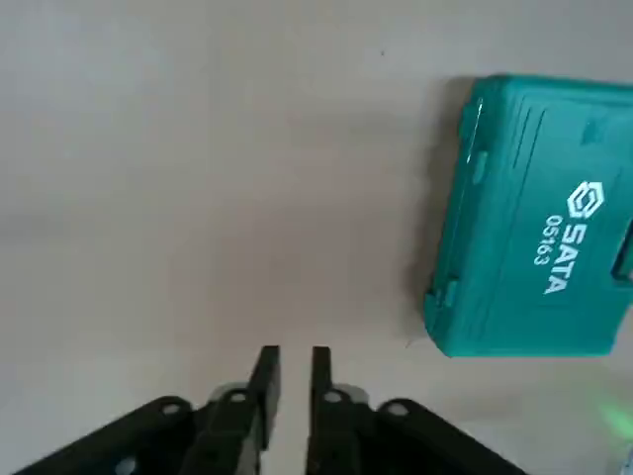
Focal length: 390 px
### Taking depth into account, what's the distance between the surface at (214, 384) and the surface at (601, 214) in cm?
53.4 centimetres or so.

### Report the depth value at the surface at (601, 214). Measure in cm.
Close to 44.1 centimetres.

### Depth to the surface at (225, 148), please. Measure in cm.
The depth is 41.6 centimetres.

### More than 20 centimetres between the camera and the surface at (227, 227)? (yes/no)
yes

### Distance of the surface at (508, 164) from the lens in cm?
The depth is 40.6 centimetres.

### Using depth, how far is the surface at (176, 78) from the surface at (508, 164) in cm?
35.6 centimetres or so.

